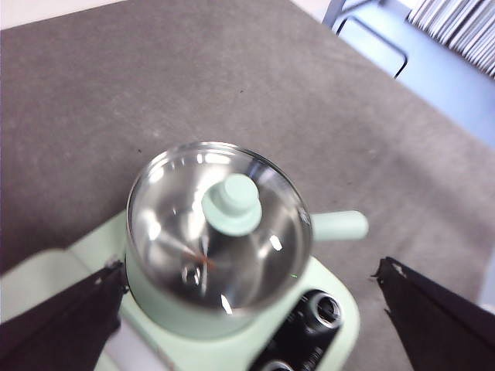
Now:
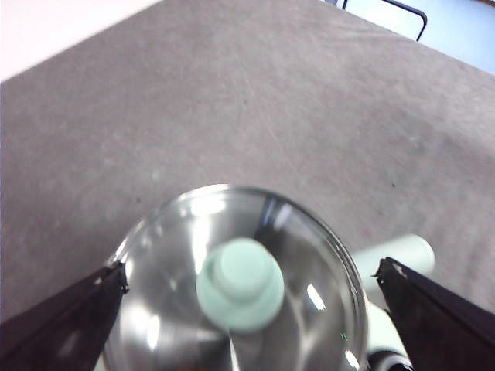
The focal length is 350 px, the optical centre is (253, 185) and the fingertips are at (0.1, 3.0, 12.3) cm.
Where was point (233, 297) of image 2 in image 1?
[228, 209]
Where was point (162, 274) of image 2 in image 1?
[168, 200]
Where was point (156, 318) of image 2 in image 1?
[159, 224]
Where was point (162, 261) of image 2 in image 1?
[170, 190]
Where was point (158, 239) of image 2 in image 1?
[171, 172]
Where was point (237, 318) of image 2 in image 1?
[227, 225]
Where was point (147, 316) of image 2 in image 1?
[153, 221]
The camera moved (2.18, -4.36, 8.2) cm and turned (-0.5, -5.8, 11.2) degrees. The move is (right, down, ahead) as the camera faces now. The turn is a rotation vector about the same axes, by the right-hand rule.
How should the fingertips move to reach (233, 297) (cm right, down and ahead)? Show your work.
Match in image 1: (228, 209)
Lens distortion: small
Corrected for the turn = (228, 209) rotated by (0.5, 5.8, -11.2) degrees = (268, 207)
Disparity in y = 207 - 297 = -90 px
Pixels from centre = 207 - 185 = 22 px
Depth = (focal length * move down - pixels from centre * move ahead) / disparity = (350 * (-4.36) - 22 * 8.2) / (-90) = (-1526 - 180.4) / (-90) = -1706.4 / (-90) = 19.0 cm
Right of the camera = (x - centre x) * depth / focal length = (233 - 253) * 19.0 / 350 = -1.1 cm
Down from the camera = (y - centre y) * depth / focal length = (297 - 185) * 19.0 / 350 = 6.1 cm
From the fingertips = (right, down, depth) - fingertips = (-1.1, 6.1, 19.0) - (0.1, 3.0, 12.3) = (-1.2, 3.1, 6.7) cm
Between the fingers? no
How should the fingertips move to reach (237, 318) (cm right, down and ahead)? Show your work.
Match in image 1: (227, 225)
Lens distortion: small
Corrected for the turn = (227, 225) rotated by (0.5, 5.8, -11.2) degrees = (270, 223)
Disparity in y = 223 - 318 = -95 px
Pixels from centre = 223 - 185 = 38 px
Depth = (focal length * move down - pixels from centre * move ahead) / disparity = (350 * (-4.36) - 38 * 8.2) / (-95) = (-1526 - 311.6) / (-95) = -1837.6 / (-95) = 19.3 cm
Right of the camera = (x - centre x) * depth / focal length = (237 - 253) * 19.3 / 350 = -0.9 cm
Down from the camera = (y - centre y) * depth / focal length = (318 - 185) * 19.3 / 350 = 7.3 cm
From the fingertips = (right, down, depth) - fingertips = (-0.9, 7.3, 19.3) - (0.1, 3.0, 12.3) = (-1.0, 4.3, 7.0) cm
Between the fingers? no
